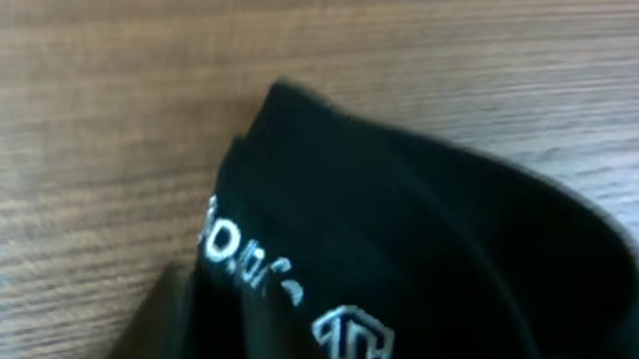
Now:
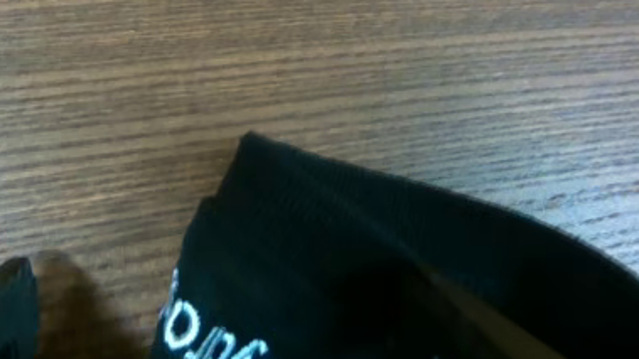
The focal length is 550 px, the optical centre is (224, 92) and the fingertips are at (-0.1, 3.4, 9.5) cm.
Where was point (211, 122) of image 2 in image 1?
[237, 71]
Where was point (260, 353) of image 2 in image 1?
[283, 270]
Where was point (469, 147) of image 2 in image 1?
[474, 102]
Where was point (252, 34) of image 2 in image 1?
out of view
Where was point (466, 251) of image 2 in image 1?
[465, 192]
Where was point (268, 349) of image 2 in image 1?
[291, 267]
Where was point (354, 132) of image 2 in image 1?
[367, 84]
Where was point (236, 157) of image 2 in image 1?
[266, 102]
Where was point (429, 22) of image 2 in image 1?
out of view
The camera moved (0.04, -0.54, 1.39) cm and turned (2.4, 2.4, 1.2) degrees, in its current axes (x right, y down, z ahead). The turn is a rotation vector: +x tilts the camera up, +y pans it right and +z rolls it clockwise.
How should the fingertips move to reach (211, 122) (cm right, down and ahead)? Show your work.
In image 1: (237, 71)
Lens distortion: small
With the camera's turn undone = (237, 71) rotated by (-2.4, -2.4, -1.2) degrees = (214, 94)
Shift in y = 94 − 122 = -28 px
Pixels from centre = 94 − 92 = 2 px
Depth = (focal length × move down − pixels from centre × move ahead) / shift = (550 × (-0.54) − 2 × 1.39) / (-28) = (-297 − 2.78) / (-28) = -299.78 / (-28) = 10.7 cm
Right of the camera = (x − centre x) × depth / focal length = (211 − 224) × 10.7 / 550 = -0.3 cm
Down from the camera = (y − centre y) × depth / focal length = (122 − 92) × 10.7 / 550 = 0.6 cm
From the fingertips = (right, down, depth) − fingertips = (-0.3, 0.6, 10.7) − (-0.1, 3.4, 9.5) = (-0.2, -2.8, 1.2) cm
If I closed now, would that point be between the fingertips? no
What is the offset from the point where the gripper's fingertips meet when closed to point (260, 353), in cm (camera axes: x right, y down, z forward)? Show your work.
In image 1: (283, 270)
Lens distortion: small
With the camera's turn undone = (283, 270) rotated by (-2.4, -2.4, -1.2) degrees = (264, 294)
Shift in y = 294 − 353 = -59 px
Pixels from centre = 294 − 92 = 202 px
Depth = (focal length × move down − pixels from centre × move ahead) / shift = (550 × (-0.54) − 202 × 1.39) / (-59) = (-297 − 280.78) / (-59) = -577.78 / (-59) = 9.8 cm
Right of the camera = (x − centre x) × depth / focal length = (260 − 224) × 9.8 / 550 = 0.6 cm
Down from the camera = (y − centre y) × depth / focal length = (353 − 92) × 9.8 / 550 = 4.7 cm
From the fingertips = (right, down, depth) − fingertips = (0.6, 4.7, 9.8) − (-0.1, 3.4, 9.5) = (0.7, 1.3, 0.3) cm
If I closed now, would that point be between the fingertips? maybe
